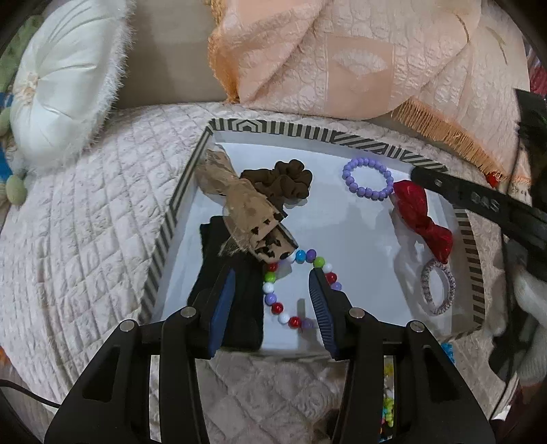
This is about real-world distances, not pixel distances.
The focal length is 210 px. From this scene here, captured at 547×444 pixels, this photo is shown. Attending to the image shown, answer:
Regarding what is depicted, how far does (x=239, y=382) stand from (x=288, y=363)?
43mm

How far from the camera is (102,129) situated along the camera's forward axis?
0.275 metres

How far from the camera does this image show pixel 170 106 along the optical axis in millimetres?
324

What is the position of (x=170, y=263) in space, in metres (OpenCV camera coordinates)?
(-0.085, 0.033, 0.164)

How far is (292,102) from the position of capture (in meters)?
0.283

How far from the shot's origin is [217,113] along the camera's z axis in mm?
292

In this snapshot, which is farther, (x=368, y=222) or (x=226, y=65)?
(x=226, y=65)

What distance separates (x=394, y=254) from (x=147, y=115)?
0.436 metres

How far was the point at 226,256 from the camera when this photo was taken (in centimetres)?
13.6

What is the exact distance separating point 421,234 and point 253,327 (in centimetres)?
19.1

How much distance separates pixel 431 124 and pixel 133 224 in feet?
1.497

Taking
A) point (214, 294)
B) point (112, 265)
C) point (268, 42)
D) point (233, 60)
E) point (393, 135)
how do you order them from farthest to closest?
point (393, 135) > point (233, 60) > point (268, 42) > point (112, 265) > point (214, 294)

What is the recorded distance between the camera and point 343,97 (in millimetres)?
260

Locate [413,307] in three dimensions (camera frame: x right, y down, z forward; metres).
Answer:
(0.140, 0.082, 0.161)

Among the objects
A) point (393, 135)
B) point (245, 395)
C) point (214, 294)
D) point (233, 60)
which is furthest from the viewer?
point (393, 135)

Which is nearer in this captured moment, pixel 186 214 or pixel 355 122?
pixel 186 214

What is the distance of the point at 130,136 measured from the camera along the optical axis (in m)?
0.264

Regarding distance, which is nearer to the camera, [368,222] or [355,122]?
[368,222]

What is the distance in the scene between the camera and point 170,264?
163 mm

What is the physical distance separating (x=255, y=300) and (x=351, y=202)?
142mm

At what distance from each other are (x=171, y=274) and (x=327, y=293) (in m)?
0.135

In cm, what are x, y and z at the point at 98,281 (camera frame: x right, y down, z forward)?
(-17.7, 5.9, 15.8)

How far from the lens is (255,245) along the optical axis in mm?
138
